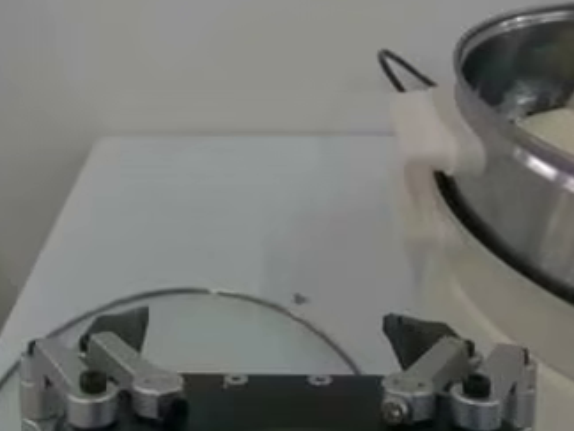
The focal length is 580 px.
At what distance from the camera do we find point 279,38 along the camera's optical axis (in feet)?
2.112

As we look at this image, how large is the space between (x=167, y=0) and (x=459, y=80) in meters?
0.390

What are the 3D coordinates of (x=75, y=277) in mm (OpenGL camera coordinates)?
(-189, -55, -509)

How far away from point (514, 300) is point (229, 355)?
0.213 m

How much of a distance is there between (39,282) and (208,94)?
0.975 ft

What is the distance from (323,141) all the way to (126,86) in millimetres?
244

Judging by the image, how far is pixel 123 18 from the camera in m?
0.623

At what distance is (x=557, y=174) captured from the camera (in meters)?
0.276

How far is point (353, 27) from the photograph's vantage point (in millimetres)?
640

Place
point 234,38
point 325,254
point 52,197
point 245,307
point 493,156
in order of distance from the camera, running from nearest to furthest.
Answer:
point 493,156 < point 245,307 < point 325,254 < point 234,38 < point 52,197

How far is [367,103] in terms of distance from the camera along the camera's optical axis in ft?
2.287

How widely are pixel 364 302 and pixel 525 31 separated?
24.3 centimetres

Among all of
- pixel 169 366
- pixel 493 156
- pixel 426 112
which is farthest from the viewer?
pixel 169 366

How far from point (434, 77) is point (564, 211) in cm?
43.0

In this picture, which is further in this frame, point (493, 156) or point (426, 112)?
point (426, 112)

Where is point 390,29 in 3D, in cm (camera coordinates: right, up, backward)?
(11.3, 20.5, -64.2)

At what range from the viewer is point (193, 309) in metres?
0.480

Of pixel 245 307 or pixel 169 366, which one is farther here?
pixel 245 307

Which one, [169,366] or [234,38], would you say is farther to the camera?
[234,38]

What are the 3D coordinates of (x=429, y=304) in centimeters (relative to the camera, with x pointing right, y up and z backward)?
(10.1, -6.3, -43.2)

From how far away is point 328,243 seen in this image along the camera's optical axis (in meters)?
0.560

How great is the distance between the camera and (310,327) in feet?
1.541

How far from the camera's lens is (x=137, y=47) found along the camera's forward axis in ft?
2.108
